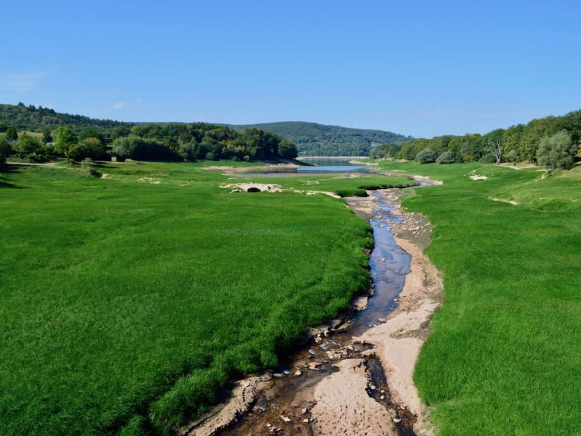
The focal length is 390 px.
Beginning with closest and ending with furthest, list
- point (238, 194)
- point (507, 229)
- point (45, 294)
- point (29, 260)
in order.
point (45, 294)
point (29, 260)
point (507, 229)
point (238, 194)

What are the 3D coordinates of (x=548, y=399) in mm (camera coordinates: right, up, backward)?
(8705, -6126, -13430)

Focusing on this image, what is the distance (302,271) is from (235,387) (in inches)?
469

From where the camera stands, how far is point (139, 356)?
16.5 meters

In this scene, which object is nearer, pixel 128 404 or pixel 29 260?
pixel 128 404

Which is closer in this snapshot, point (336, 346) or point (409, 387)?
point (409, 387)

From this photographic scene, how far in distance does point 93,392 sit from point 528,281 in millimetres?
24462

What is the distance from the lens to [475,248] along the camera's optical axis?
33249 millimetres

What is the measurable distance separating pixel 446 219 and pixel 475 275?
21827 mm

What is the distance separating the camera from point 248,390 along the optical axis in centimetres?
1615

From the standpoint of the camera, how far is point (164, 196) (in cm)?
6411

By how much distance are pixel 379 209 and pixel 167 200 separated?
1346 inches

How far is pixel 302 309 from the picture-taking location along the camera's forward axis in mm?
22210

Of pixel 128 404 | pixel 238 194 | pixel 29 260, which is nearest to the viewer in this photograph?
pixel 128 404

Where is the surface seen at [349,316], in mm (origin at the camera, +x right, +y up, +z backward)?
(3460, -5838, -23394)

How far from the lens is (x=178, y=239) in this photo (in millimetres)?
34559

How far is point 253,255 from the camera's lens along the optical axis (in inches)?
1198

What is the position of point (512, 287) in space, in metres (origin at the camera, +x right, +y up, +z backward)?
(13.48, -4.20, -24.07)

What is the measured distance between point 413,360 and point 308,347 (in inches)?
197

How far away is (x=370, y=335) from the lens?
68.9ft

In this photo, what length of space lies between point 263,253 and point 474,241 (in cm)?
1916

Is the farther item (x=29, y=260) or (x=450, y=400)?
(x=29, y=260)

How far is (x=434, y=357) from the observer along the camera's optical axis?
1739 centimetres
